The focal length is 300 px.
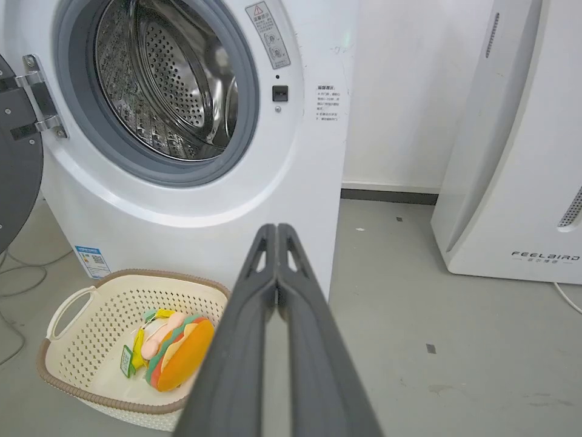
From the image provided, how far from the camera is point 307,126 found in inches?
16.71

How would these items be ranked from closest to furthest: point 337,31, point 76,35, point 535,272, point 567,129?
point 337,31, point 76,35, point 567,129, point 535,272

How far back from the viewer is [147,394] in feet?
1.704

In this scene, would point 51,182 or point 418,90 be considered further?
point 418,90

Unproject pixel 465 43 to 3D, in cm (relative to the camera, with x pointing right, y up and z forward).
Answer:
(43.4, 43.7, 75.6)

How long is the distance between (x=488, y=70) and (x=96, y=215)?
0.842 meters

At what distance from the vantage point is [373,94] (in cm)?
85.6

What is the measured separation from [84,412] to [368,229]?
0.819 m

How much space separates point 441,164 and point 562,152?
407 mm

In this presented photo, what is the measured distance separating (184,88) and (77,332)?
0.628 meters

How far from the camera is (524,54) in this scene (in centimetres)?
49.9

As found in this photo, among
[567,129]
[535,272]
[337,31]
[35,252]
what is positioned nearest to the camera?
[337,31]

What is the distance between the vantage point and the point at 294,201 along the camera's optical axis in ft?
1.646

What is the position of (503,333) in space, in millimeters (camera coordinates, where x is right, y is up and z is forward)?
(447, -242, 649)

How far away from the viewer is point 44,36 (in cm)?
41.8

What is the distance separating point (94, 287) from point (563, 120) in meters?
0.886

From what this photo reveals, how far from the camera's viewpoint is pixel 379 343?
633mm

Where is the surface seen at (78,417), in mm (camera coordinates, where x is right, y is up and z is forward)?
(-380, -358, 498)

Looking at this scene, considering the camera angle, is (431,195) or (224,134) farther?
(431,195)

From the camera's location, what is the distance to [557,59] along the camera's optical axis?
46.2 centimetres

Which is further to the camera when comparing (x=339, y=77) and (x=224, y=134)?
(x=224, y=134)

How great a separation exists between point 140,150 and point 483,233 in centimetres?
75.0

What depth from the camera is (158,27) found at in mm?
687
